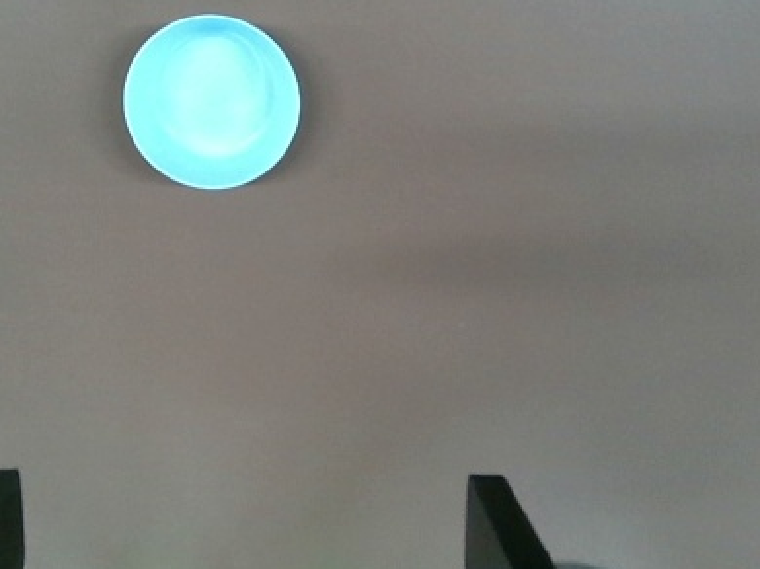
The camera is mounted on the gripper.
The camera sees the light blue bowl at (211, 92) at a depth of 55.4cm.
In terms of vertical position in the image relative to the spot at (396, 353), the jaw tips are further down.
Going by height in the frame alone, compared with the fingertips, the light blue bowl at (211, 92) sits higher.
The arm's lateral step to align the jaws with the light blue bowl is 5.1cm left.
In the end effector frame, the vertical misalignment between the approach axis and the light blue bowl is 10.5cm up.
